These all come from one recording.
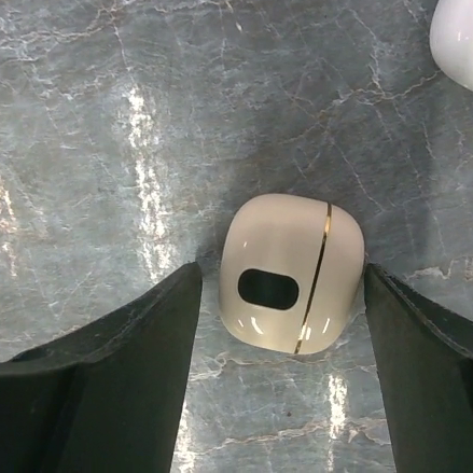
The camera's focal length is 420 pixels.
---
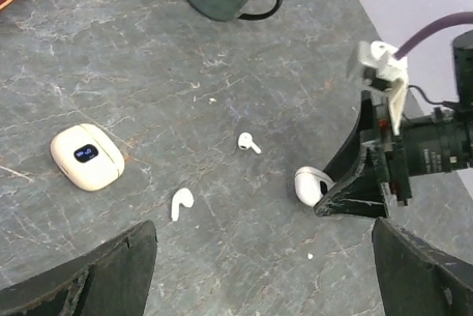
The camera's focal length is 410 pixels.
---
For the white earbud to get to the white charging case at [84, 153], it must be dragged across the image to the left.
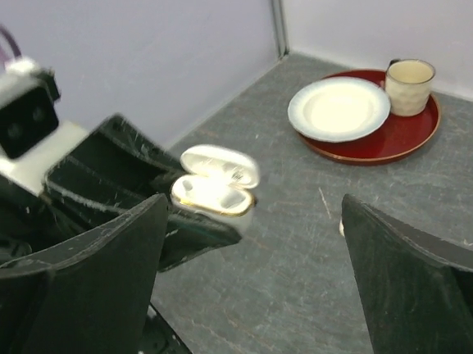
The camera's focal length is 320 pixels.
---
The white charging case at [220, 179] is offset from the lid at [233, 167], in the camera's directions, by 0.8 cm left, 0.8 cm down and 0.7 cm forward.
